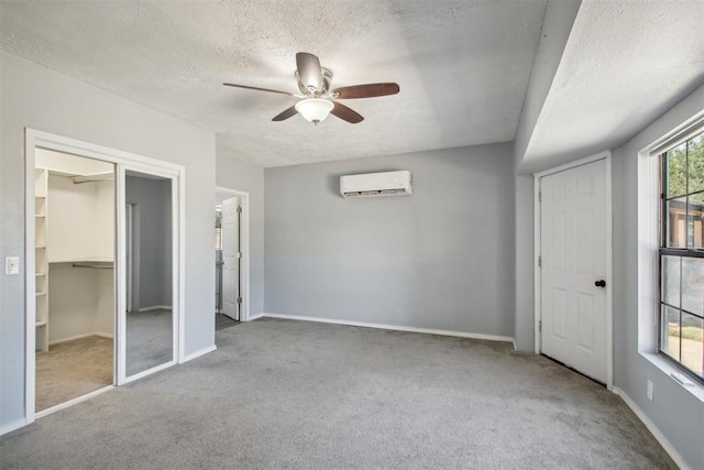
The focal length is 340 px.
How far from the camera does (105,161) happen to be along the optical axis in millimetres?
2775

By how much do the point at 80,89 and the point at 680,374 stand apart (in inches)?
175

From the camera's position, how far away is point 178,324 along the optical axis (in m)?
3.36

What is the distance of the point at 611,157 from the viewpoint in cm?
278

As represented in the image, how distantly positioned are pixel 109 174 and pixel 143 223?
1361mm

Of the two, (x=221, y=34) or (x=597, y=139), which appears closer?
(x=221, y=34)

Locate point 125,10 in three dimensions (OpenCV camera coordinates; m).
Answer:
(-1.18, -1.17, 1.77)

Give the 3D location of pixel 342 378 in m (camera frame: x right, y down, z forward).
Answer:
(-0.08, 1.29, 3.06)

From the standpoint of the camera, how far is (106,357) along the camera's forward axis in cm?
355

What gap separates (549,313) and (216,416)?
130 inches

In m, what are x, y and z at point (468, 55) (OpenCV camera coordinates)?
(0.74, -1.15, 2.17)

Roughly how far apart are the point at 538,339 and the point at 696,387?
1935 millimetres

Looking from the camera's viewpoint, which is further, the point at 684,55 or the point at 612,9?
the point at 684,55

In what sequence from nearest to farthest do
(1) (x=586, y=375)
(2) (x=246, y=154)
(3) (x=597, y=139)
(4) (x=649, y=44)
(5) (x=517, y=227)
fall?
(4) (x=649, y=44) < (3) (x=597, y=139) < (1) (x=586, y=375) < (5) (x=517, y=227) < (2) (x=246, y=154)

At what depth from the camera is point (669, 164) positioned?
2188mm

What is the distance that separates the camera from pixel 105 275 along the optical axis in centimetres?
434

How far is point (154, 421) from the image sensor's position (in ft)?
7.58

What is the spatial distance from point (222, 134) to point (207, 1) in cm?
226

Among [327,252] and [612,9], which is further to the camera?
[327,252]

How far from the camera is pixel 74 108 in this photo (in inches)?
99.6

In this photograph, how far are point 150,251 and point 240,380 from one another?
1.49 metres

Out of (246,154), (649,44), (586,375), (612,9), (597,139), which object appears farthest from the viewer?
(246,154)

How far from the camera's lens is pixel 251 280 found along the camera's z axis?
529 centimetres
